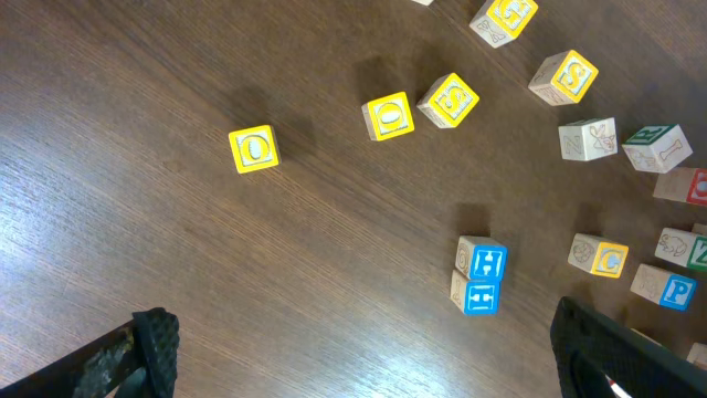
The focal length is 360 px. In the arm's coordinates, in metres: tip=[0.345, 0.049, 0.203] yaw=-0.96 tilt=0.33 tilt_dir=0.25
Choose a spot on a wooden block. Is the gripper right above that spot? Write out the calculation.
Wooden block: pixel (588, 136)
Going straight down, the gripper lands at: (322, 203)
Offset right in the image ≈ 0.216 m
Offset up in the image ≈ 0.057 m
Image right, in the arm's axes = (cos(yaw), sin(yaw)) = (cos(-0.96), sin(-0.96)) = (0.574, -0.819)
Image up, in the arm's axes = (-sin(yaw), cos(yaw)) = (0.819, 0.574)
Move = offset right × image right + offset up × image up = 0.216 × (0.574, -0.819) + 0.057 × (0.819, 0.574) = (0.171, -0.144) m
Goal = tip + move = (0.345, 0.049) + (0.171, -0.144) = (0.516, -0.095) m
Length of the move = √(0.171² + (-0.144)²) = 0.224 m
Lined up (within 0.02 m)? 0.224 ≥ 0.02, so no
